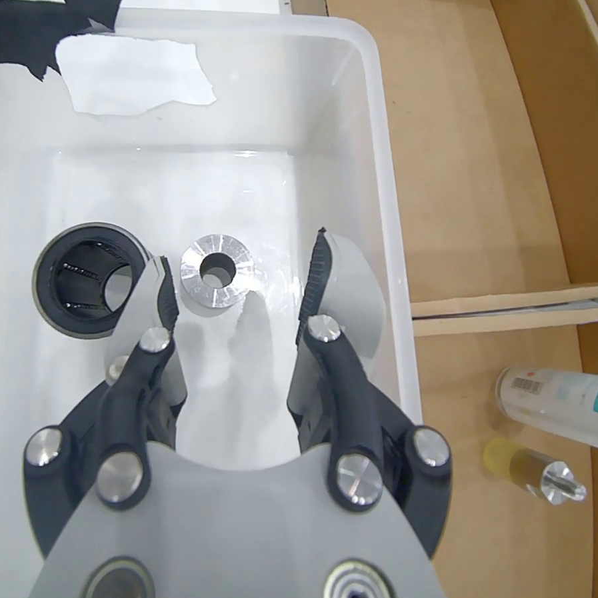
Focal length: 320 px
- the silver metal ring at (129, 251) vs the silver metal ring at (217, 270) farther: the silver metal ring at (217, 270)
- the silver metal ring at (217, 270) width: 1.5 inches
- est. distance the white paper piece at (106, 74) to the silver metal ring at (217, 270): 4.5 inches
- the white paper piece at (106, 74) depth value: 6.2 inches
